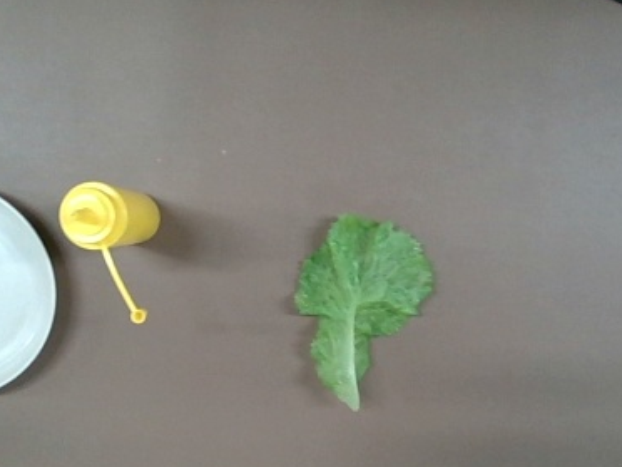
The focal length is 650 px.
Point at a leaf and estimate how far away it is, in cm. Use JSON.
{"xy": [368, 277], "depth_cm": 58.5}
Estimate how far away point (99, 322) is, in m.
0.608
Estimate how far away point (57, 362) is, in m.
0.613
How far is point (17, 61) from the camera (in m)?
0.576
